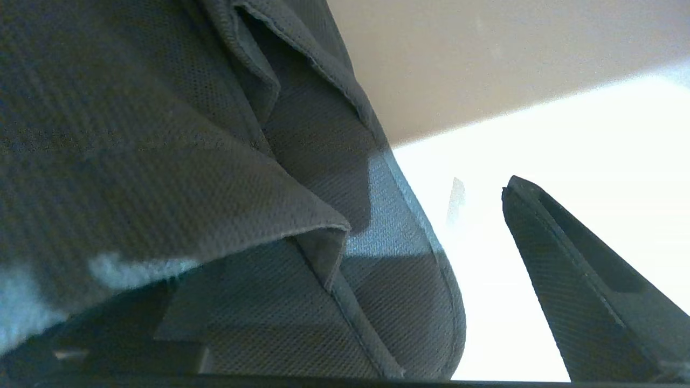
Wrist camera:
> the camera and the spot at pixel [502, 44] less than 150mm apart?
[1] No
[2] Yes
[1] No
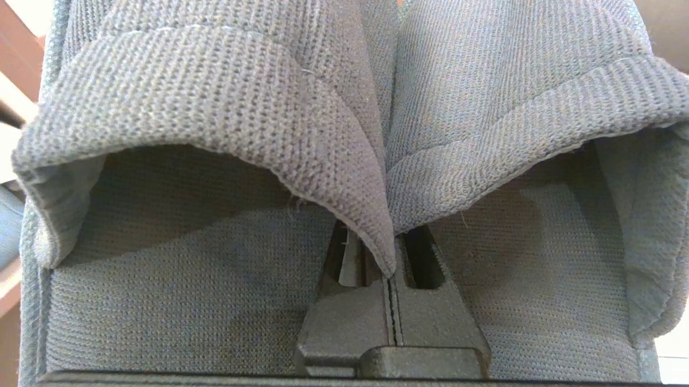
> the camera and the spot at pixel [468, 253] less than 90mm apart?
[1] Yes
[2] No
[2] No
